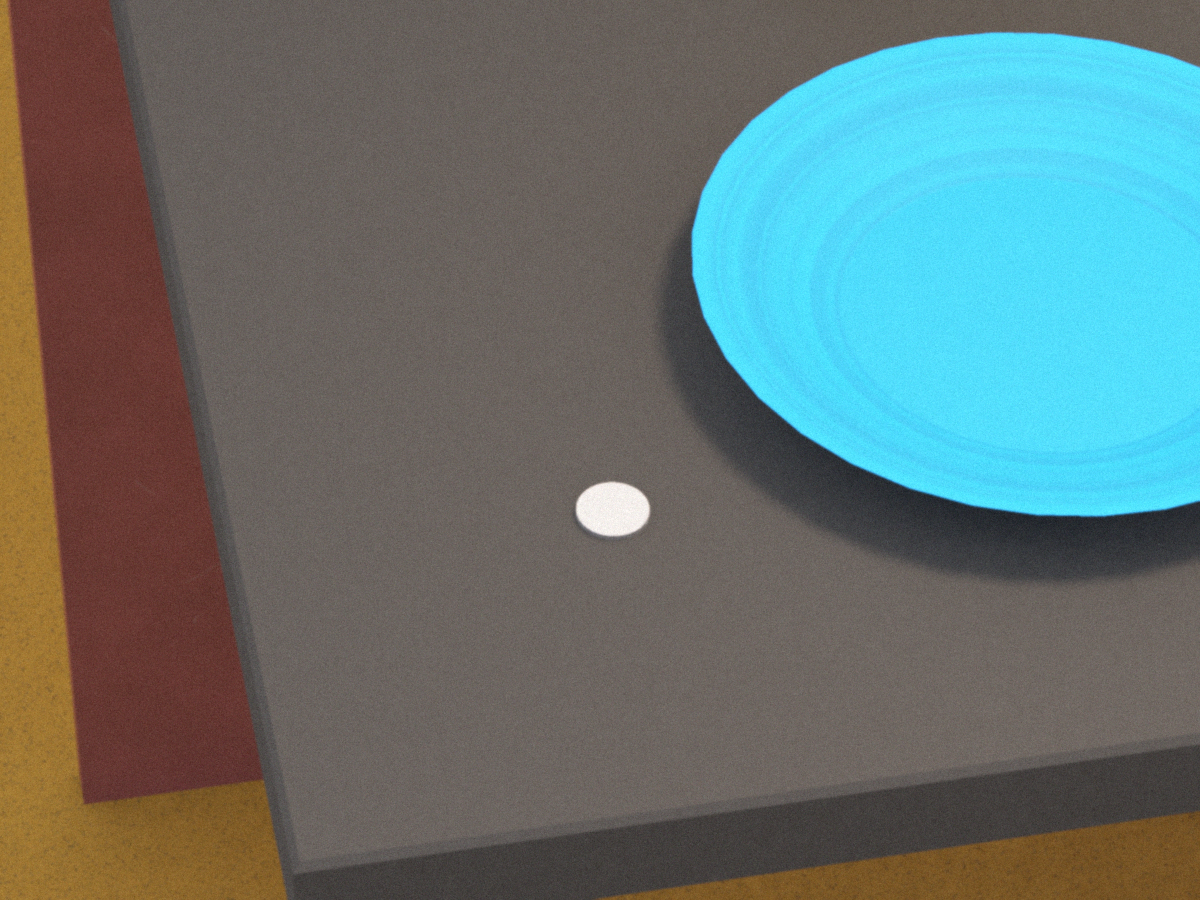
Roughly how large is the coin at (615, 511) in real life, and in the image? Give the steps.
True size ~ 1.9 cm
Edges: (576, 511), (649, 511)
Apparent size = 649 - 576 = 73 px
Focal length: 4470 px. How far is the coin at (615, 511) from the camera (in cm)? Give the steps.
Depth = focal length * true size / apparent size = 4470 * 1.9 / 73 = 116.3 cm
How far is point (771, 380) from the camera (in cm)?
114.9
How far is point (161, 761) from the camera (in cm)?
214.0
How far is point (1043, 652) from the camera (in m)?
1.111
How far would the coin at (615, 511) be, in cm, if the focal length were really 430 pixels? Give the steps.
Depth = focal length * true size / apparent size = 430 * 1.9 / 73 = 11.2 cm
